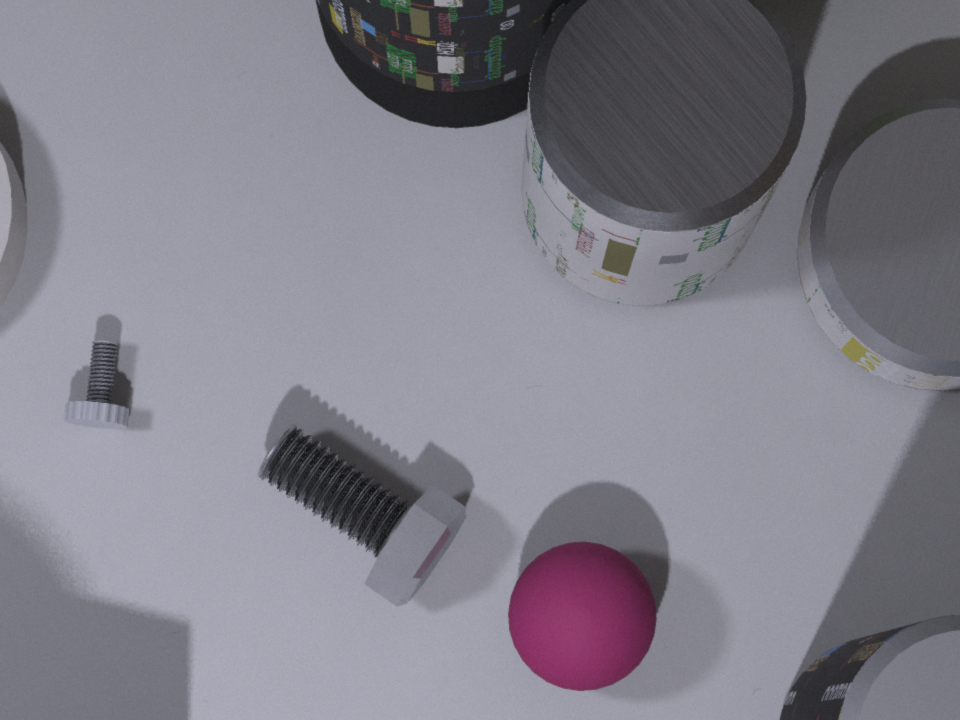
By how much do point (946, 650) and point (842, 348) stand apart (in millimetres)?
149

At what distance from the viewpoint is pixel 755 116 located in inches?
23.10

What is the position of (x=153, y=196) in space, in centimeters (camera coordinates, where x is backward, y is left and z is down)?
(-69.6, 10.2, -5.1)

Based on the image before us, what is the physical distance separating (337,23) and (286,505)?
0.147 metres

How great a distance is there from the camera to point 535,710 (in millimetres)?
669

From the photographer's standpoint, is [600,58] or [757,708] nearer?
[600,58]

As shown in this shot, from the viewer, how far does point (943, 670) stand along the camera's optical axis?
0.550 meters

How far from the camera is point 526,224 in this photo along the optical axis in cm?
69.4

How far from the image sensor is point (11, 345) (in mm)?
688

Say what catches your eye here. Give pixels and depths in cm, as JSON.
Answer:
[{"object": "can", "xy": [657, 141], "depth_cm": 58.5}, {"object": "bolt", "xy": [367, 513], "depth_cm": 65.6}]

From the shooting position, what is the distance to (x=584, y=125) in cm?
58.6

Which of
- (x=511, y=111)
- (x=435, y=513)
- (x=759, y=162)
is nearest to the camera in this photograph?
(x=759, y=162)

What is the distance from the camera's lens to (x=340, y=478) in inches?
25.95

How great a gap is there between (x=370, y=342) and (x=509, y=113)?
84 millimetres

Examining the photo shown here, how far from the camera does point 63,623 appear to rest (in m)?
0.673

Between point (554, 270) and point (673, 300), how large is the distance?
38 millimetres

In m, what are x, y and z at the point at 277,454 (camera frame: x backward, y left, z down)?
(-0.661, 0.060, 0.028)

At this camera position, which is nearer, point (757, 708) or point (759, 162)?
point (759, 162)
